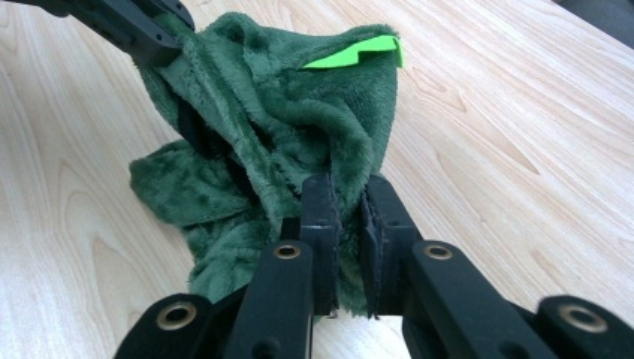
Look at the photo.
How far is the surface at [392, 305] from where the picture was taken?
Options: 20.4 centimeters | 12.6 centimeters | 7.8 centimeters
7.8 centimeters
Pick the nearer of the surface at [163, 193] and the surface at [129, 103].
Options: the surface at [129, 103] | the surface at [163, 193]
the surface at [163, 193]
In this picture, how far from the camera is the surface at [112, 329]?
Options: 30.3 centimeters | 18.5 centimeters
18.5 centimeters
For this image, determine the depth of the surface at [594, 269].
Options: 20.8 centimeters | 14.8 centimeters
20.8 centimeters
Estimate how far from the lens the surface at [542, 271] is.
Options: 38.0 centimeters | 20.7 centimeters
20.7 centimeters
